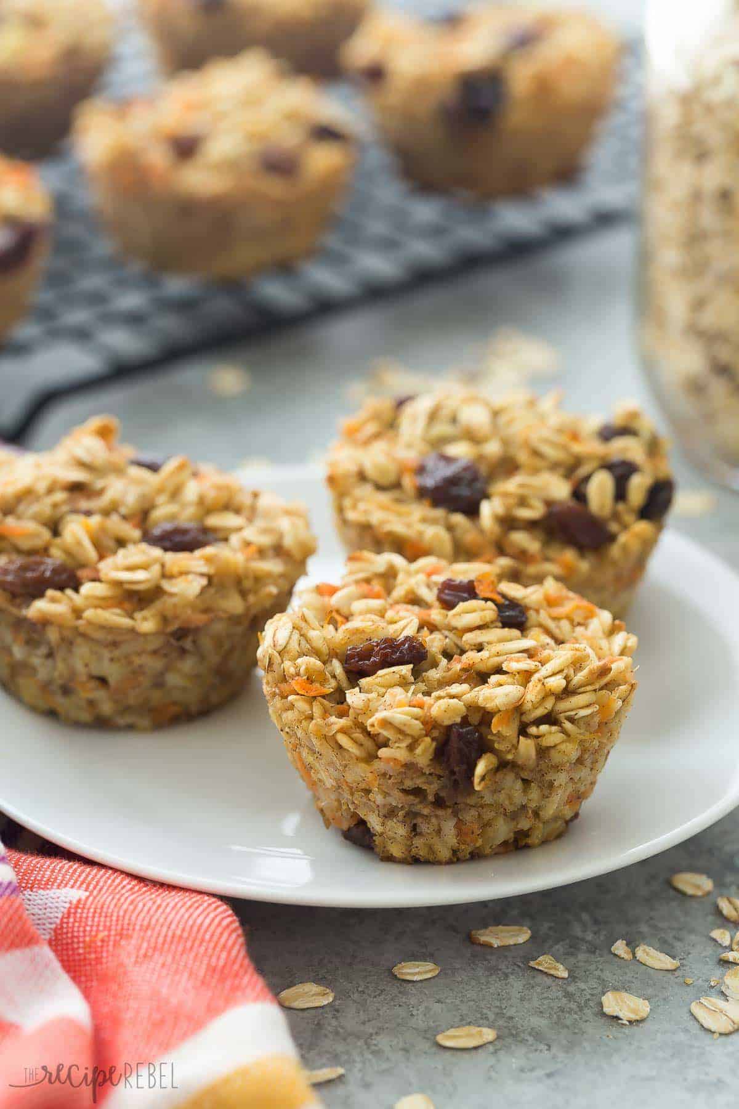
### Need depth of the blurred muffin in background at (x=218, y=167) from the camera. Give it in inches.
22.6

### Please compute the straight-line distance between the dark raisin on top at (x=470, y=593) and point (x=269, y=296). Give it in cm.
26.9

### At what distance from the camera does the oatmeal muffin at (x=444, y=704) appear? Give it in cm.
35.3

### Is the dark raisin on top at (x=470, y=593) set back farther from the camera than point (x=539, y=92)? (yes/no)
No

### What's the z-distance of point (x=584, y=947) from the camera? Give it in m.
0.368

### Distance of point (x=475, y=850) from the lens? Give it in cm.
36.5

